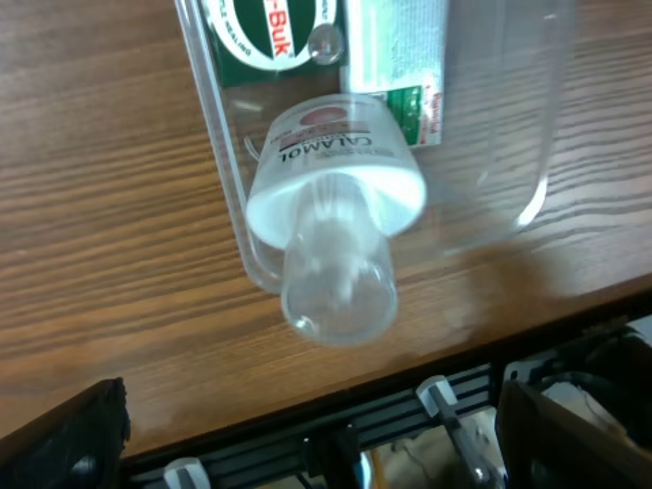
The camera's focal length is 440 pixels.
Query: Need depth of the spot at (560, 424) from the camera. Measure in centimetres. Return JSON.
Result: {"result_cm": 7.3}
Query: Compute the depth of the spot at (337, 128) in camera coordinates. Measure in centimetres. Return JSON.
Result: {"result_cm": 17.0}
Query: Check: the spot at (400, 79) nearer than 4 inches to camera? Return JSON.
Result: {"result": false}
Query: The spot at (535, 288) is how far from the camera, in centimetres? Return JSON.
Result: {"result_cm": 36.2}
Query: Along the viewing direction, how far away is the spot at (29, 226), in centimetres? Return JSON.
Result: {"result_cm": 23.5}
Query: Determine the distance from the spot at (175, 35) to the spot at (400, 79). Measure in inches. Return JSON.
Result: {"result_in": 4.4}
